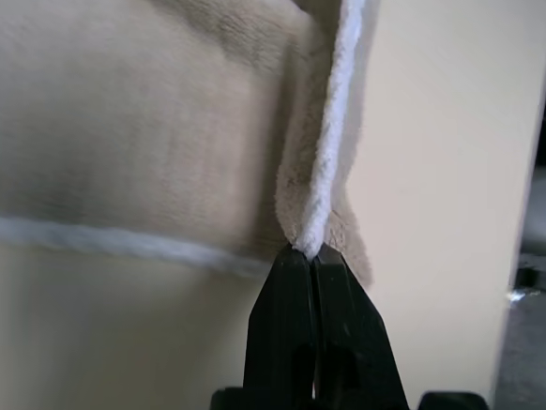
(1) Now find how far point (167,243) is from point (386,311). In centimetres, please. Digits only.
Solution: 10.3
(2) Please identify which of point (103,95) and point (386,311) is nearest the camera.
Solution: point (103,95)
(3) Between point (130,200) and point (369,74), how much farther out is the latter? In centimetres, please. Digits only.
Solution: 2.8
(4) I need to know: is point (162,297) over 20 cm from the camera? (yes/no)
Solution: no
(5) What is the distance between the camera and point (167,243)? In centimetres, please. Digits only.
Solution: 14.1
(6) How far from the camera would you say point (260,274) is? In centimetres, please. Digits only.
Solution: 15.1
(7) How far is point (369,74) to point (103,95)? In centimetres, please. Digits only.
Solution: 11.1
